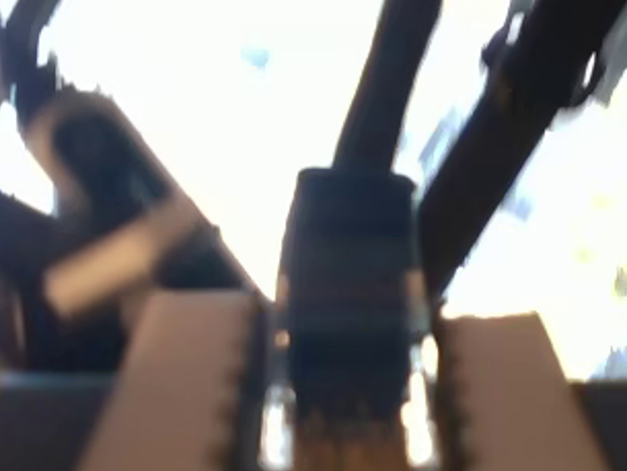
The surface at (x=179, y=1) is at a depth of 92.3 in.
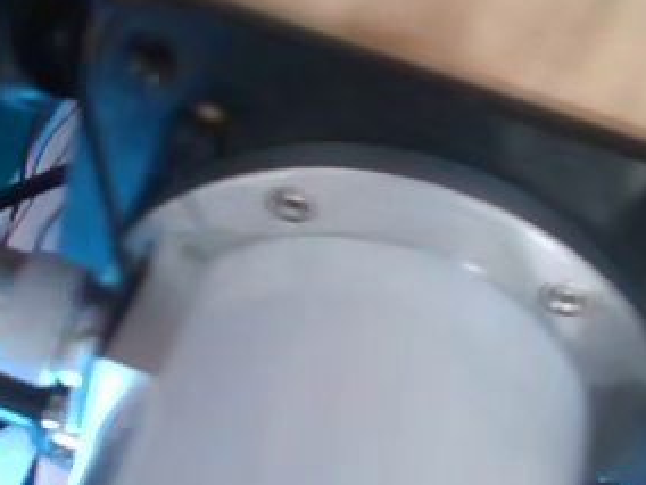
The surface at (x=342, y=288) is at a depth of 9.8 in.
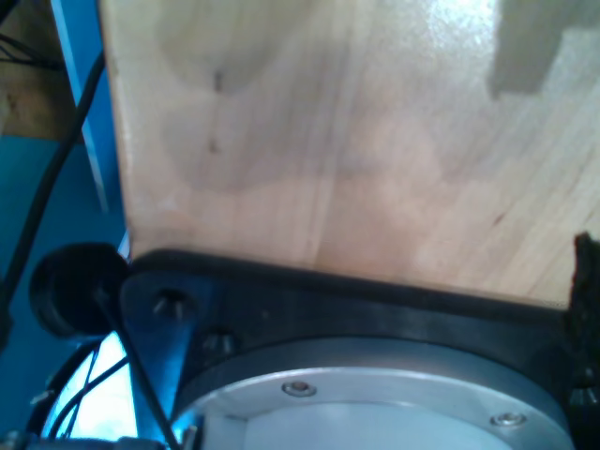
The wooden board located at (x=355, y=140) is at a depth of 4.1 in.
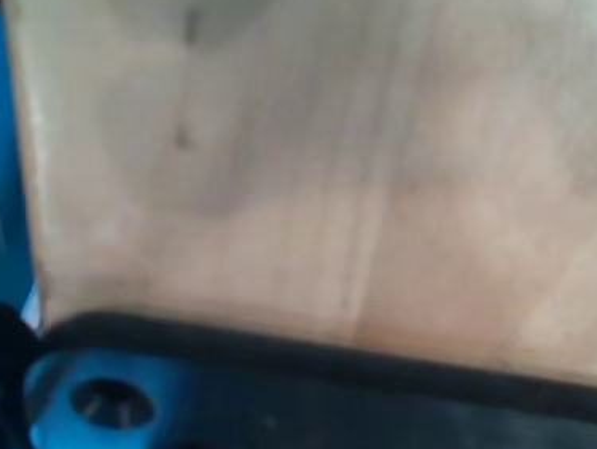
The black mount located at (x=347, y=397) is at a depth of 5.0 in.
